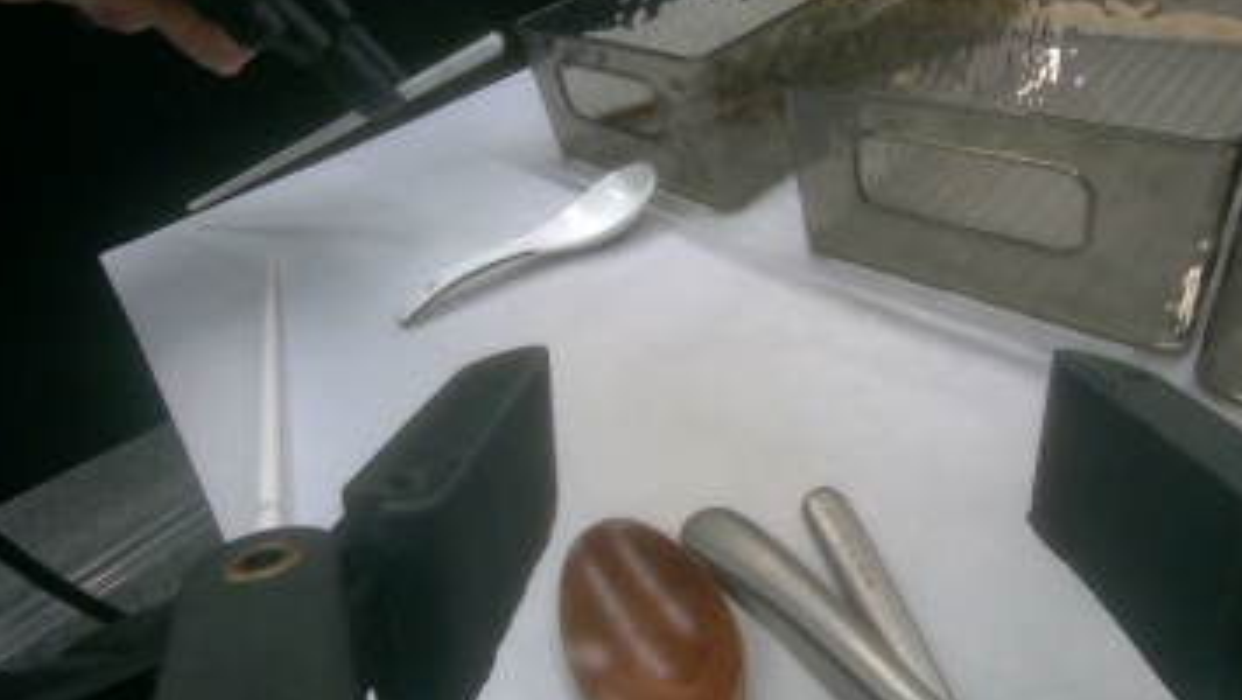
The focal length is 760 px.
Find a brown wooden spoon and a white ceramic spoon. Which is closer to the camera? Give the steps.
Brown wooden spoon: pixel (652, 642), depth ≈ 18.0 cm
White ceramic spoon: pixel (547, 239), depth ≈ 35.9 cm
Depths: 18.0 < 35.9
Answer: brown wooden spoon
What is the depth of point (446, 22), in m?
1.092
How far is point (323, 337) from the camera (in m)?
0.344
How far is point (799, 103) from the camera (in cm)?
27.7
